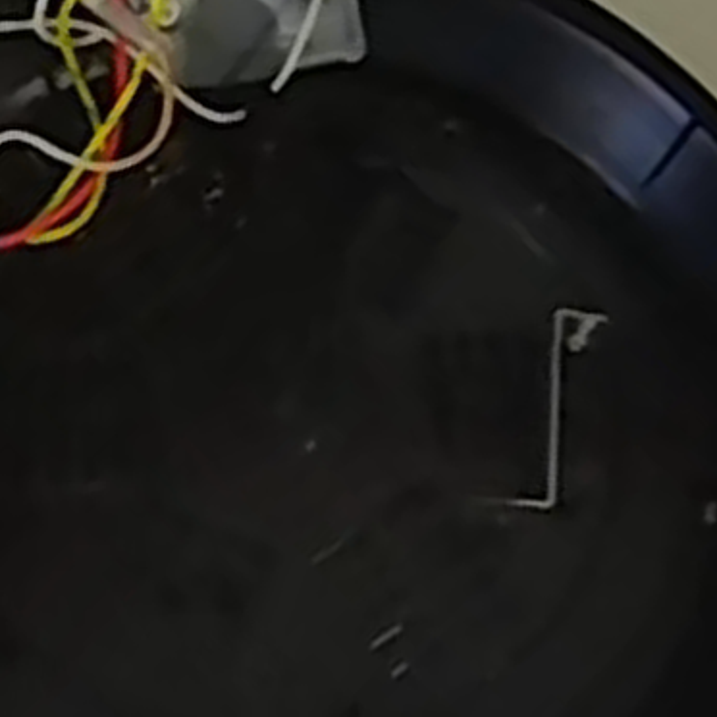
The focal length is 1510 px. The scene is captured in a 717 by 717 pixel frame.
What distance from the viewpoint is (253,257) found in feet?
1.301

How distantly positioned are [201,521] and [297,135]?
11.4 cm

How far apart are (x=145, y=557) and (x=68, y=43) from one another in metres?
0.136

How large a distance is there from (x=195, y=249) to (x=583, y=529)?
0.402 feet

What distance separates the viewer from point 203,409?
0.373 metres

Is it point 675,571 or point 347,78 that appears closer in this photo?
point 675,571

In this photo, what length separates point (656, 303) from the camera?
0.396 meters

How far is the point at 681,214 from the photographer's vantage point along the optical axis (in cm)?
40.5

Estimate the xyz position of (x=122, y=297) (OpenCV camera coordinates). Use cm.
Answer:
(-6.1, -1.6, 38.7)

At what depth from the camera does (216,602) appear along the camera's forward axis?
348mm

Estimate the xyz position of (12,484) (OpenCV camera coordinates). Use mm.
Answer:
(-83, 30, 359)

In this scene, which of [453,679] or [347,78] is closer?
[453,679]

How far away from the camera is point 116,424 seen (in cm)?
36.8

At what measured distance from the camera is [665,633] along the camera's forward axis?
357 millimetres

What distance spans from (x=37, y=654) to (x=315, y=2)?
0.186 meters

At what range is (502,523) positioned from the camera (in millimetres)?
362

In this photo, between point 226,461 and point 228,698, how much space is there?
58mm

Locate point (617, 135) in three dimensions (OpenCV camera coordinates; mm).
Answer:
(69, -60, 409)

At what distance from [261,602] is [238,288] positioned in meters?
0.086

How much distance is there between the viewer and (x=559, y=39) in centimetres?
40.5
